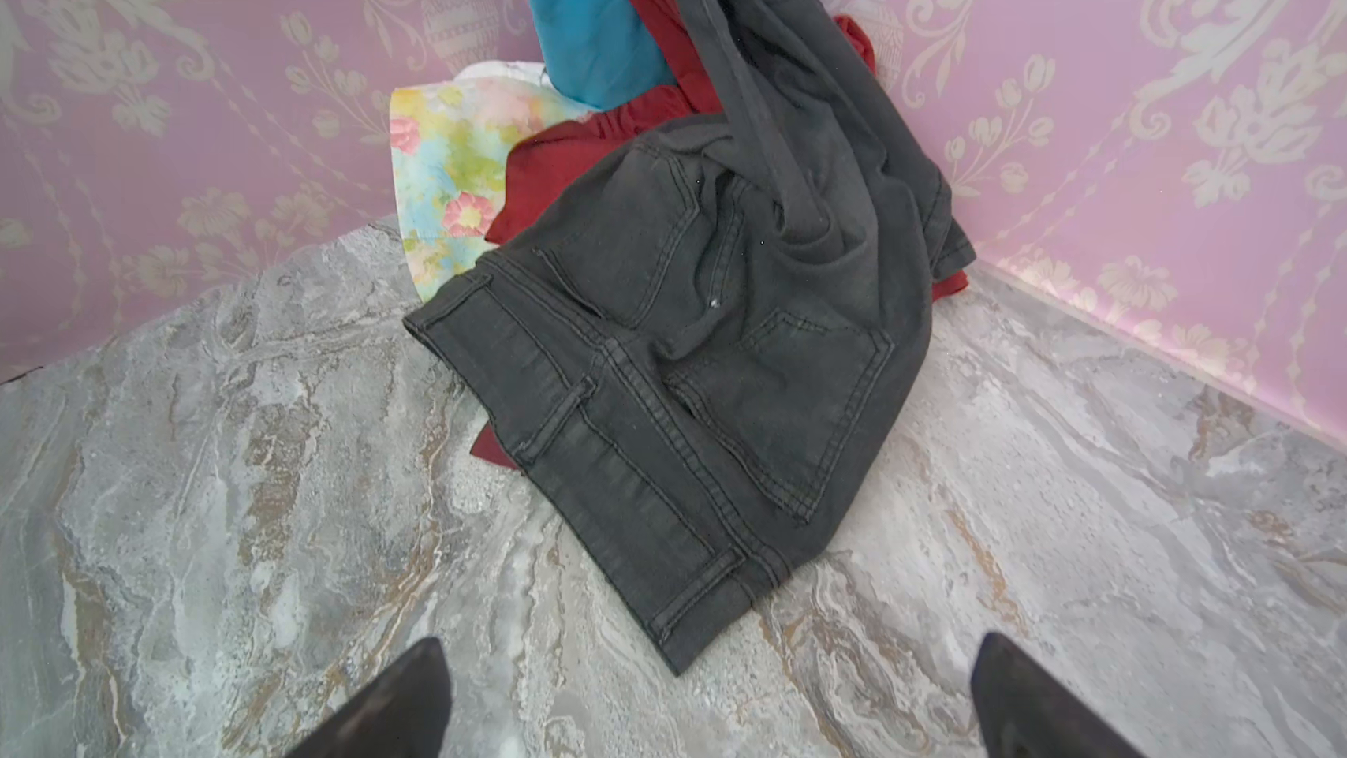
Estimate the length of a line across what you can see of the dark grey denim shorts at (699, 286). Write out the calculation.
Physical size ≈ 32.9 cm
Opposite edges: (566, 520), (844, 33)
Apparent size = √((844 − 566)² + (520 − 33)²) = 561 px
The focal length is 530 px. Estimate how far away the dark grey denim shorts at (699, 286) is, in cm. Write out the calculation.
Distance = focal length × physical size ÷ apparent size = 530 × 32.9 ÷ 561 = 31.1 cm
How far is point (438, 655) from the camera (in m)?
0.094
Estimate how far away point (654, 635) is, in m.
0.266
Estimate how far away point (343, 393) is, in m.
0.382
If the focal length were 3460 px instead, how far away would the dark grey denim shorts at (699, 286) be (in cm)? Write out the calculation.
Distance = focal length × physical size ÷ apparent size = 3460 × 32.9 ÷ 561 = 202.9 cm
